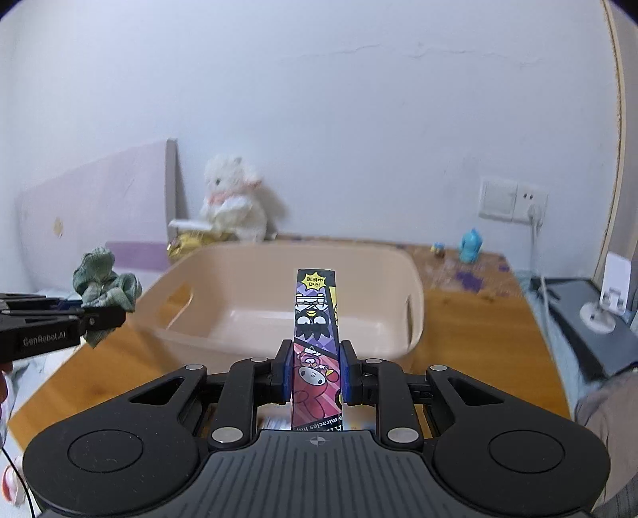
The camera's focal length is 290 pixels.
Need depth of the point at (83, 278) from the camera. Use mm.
around 209 millimeters

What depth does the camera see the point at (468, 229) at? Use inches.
around 25.1 inches

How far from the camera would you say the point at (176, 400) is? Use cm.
around 6.8 centimeters

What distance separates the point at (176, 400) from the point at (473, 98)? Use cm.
around 71.1 centimeters

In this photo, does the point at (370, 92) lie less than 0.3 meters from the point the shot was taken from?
no

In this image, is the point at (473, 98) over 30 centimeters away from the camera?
yes

